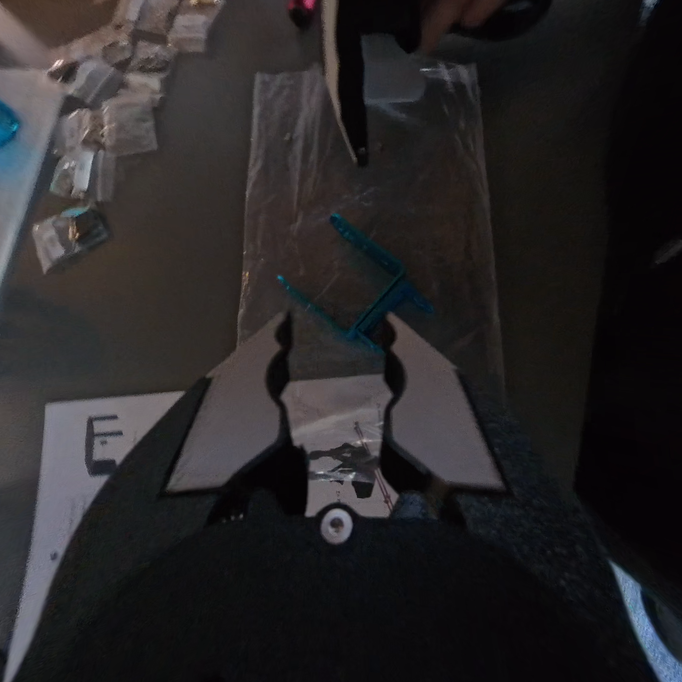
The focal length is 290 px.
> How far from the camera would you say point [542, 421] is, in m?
That's 0.173 m.
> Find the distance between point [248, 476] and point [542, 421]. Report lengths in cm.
I get 18.0 cm.
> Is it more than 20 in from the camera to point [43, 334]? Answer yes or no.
no
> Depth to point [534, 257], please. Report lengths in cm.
Maybe 18.9 cm.
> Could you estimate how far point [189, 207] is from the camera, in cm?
Somewhere near 22.5 cm.
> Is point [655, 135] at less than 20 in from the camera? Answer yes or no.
yes
